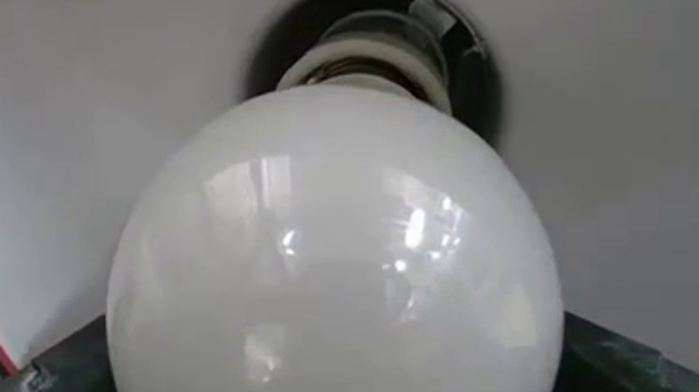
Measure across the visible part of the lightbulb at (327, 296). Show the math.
Physical size: about 5.5 cm
Endpoints: (118, 386), (533, 208)
Apparent size = sqrt((533 - 118)^2 + (386 - 208)^2) = 452 px
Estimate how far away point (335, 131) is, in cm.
7.3
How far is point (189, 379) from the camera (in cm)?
6.9
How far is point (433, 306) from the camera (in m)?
0.067
